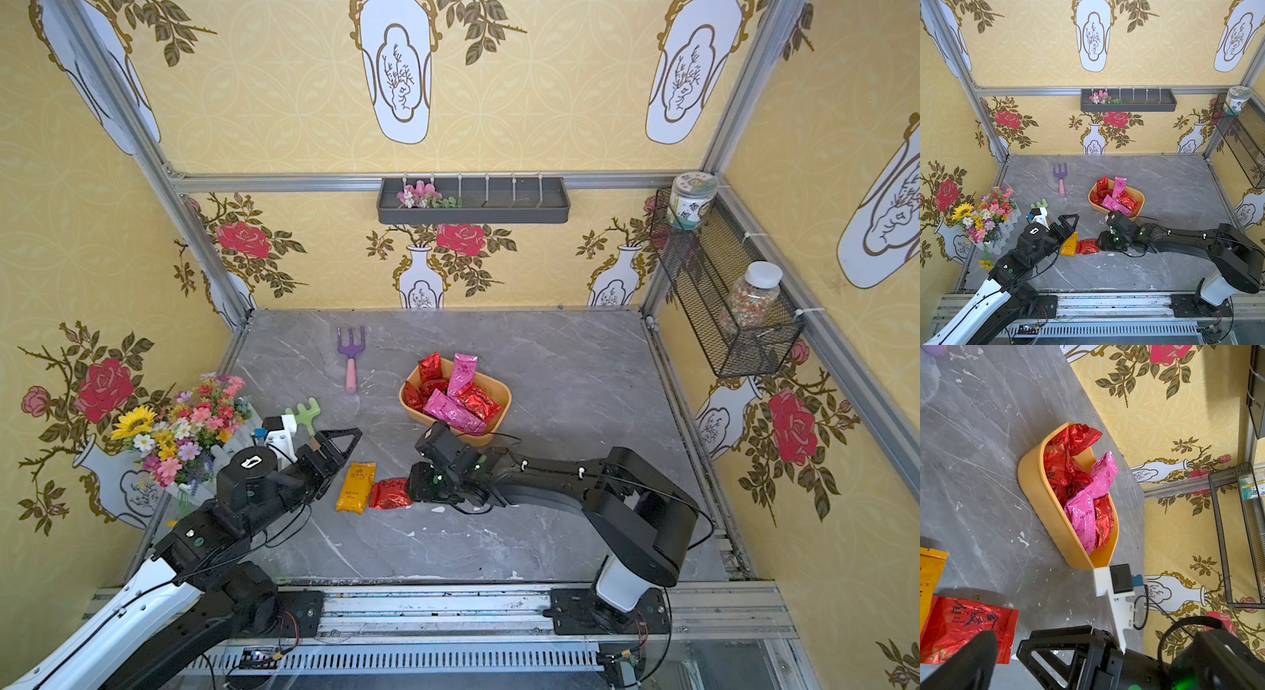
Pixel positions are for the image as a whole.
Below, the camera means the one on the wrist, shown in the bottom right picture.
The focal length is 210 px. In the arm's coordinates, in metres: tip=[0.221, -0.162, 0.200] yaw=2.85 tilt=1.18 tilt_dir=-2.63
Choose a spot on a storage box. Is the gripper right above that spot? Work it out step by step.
Storage box: at (1038, 486)
Where the gripper would land: (926, 615)
Gap right in the image ≈ 0.104 m
Gap up in the image ≈ 0.148 m
Image right, in the arm's axes = (cos(yaw), sin(yaw)) = (cos(2.85), sin(2.85)) = (-0.958, 0.287)
Image up, in the arm's axes = (-sin(yaw), cos(yaw)) = (-0.287, -0.958)
Move = gap right × image right + gap up × image up = 0.104 × (-0.958, 0.287) + 0.148 × (-0.287, -0.958) = (-0.142, -0.112) m
Goal = tip + move = (0.221, -0.162) + (-0.142, -0.112) = (0.079, -0.274) m
Distance to move = √((-0.142)² + (-0.112)²) = 0.181 m
Lined up (within 0.02 m)? 0.181 ≥ 0.02, so no
